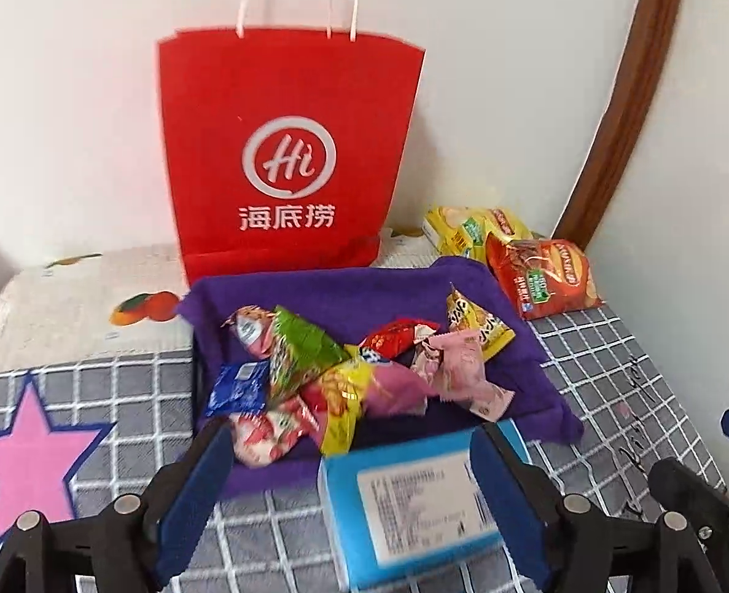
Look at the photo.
Input: Which has the larger depth value, the spot at 627,398 or the spot at 77,343? Reply in plain English.
Output: Seen from the camera, of the spot at 627,398 and the spot at 77,343 the further one is the spot at 627,398.
Input: Which is closer to the camera if you compare the spot at 521,302 and the spot at 634,214? Reply in plain English.
Output: Weighing the spot at 521,302 against the spot at 634,214 for camera distance, the nearer is the spot at 521,302.
Input: The spot at 496,242 further away than the spot at 484,528?
Output: Yes
Input: At what distance from the camera does the spot at 647,367 appear? Report lengths in centimeters. Reply in plain English.
Output: From where the picture was taken, the spot at 647,367 is about 43.6cm away.
Input: Estimate, in the real 3D scene, the distance from the spot at 496,242 to the spot at 647,367. Report lengths in centimeters. Reply in plain English.
Output: Taking depth into account, the spot at 496,242 and the spot at 647,367 are 30.2cm apart.
Input: Next, the distance between the spot at 627,398 and the spot at 521,302. Report lengths in centimeters. Reply in plain English.
Output: Taking depth into account, the spot at 627,398 and the spot at 521,302 are 19.5cm apart.
Input: Please estimate how far the spot at 77,343 lies from the spot at 484,528. Report lengths in centimeters. Reply in plain English.
Output: In the real scene, the spot at 77,343 and the spot at 484,528 are separated by 41.1cm, point to point.
